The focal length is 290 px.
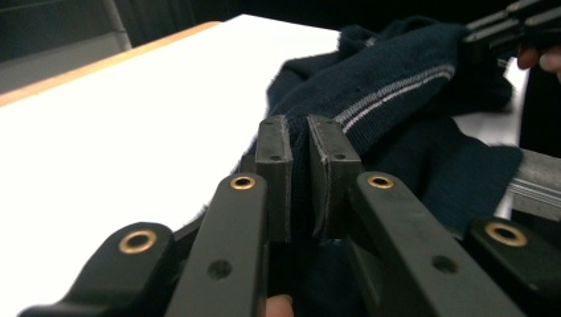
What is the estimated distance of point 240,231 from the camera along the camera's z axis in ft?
0.199

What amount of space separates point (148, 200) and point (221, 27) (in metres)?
0.450

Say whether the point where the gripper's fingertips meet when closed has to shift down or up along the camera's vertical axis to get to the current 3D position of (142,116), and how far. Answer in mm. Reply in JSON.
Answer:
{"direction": "up", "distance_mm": 41}

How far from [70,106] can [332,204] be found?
0.366m

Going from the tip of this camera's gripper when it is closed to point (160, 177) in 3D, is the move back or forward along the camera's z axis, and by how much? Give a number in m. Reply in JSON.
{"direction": "forward", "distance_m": 0.129}

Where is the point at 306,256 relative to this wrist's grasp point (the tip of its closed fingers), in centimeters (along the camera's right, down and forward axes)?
(0.6, 4.5, 1.1)

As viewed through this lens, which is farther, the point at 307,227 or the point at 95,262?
the point at 307,227

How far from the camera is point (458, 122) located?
0.929 ft

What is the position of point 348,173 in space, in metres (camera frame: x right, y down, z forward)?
(0.021, 0.005, 0.088)

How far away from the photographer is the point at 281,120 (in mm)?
122

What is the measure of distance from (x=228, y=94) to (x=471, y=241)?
0.316 metres

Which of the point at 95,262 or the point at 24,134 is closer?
the point at 95,262

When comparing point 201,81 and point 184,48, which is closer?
point 201,81

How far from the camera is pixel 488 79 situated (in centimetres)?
28.0

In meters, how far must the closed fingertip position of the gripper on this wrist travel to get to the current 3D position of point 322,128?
0.013

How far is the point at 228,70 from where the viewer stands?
1.303 ft

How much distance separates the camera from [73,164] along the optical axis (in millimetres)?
253

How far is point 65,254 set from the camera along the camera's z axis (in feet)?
0.604

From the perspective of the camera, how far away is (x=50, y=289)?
0.546 ft

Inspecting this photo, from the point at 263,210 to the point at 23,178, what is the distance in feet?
0.898

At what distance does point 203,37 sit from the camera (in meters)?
0.518

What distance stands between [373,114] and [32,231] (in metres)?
0.241

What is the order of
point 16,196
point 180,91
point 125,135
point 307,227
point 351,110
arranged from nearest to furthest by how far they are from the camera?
1. point 307,227
2. point 351,110
3. point 16,196
4. point 125,135
5. point 180,91

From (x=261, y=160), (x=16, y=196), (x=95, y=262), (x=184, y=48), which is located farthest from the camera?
(x=184, y=48)

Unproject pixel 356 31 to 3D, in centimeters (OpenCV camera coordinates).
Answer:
(8.3, -14.1, 31.4)

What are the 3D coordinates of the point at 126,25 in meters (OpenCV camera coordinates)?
(-0.850, -0.735, 1.570)

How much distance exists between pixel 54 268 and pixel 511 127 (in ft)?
1.282
